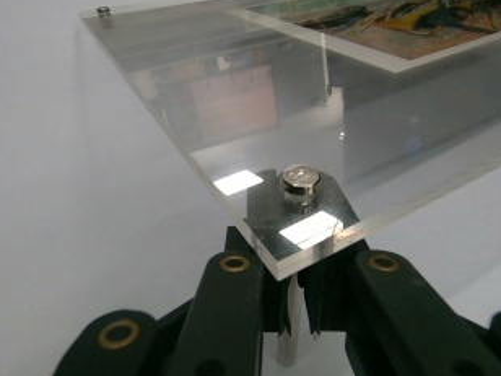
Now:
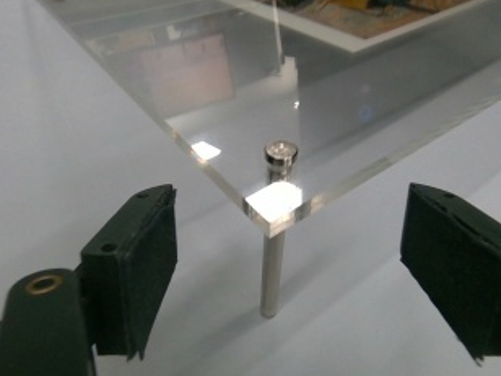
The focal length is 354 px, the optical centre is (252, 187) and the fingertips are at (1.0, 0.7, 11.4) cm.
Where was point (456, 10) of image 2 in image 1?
out of view
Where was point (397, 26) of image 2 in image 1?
[448, 47]
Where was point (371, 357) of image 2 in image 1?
out of view
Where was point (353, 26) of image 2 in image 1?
[397, 47]
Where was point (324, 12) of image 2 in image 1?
[366, 33]
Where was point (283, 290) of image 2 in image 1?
[305, 337]
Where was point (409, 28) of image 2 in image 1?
[461, 48]
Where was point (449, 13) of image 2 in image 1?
out of view
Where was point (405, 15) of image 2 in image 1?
[457, 35]
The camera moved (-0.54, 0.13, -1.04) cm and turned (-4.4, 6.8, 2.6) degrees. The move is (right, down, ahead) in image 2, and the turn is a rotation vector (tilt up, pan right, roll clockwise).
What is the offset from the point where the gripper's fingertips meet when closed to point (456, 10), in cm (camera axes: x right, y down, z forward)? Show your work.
In image 1: out of view, so can't triangulate
Estimated depth ≈ 17.1 cm
Right of the camera ≈ 10.0 cm
Down from the camera ≈ -8.6 cm
Offset = (right, down, depth) − fingertips = (10.0, -8.6, 17.1) − (1.0, 0.7, 11.4) = (9.0, -9.3, 5.7) cm
Between the fingers? no
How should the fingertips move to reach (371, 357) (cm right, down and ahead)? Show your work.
In image 1: out of view, so can't triangulate
Estimated depth ≈ 12.1 cm
Right of the camera = (x − centre x) × depth ÷ focal length = (371 − 252) × 12.1 ÷ 354 = 4.1 cm
Down from the camera = (y − centre y) × depth ÷ focal length = (357 − 187) × 12.1 ÷ 354 = 5.8 cm
Offset = (right, down, depth) − fingertips = (4.1, 5.8, 12.1) − (1.0, 0.7, 11.4) = (3.1, 5.1, 0.7) cm
Between the fingers? no
